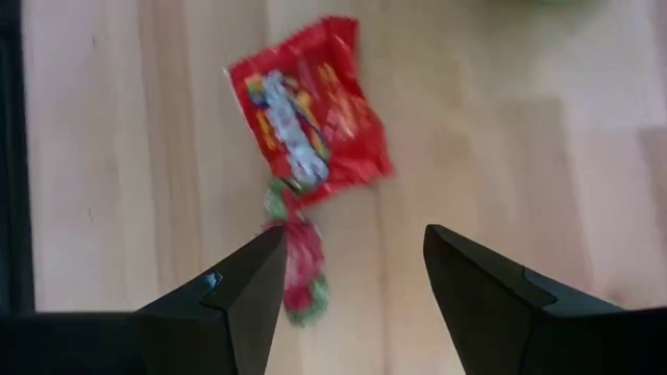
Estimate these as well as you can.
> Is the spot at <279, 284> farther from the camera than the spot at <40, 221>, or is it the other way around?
The spot at <40, 221>.
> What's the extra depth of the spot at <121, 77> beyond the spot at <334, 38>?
2.5 centimetres.
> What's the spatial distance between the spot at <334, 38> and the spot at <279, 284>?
11.2 centimetres.
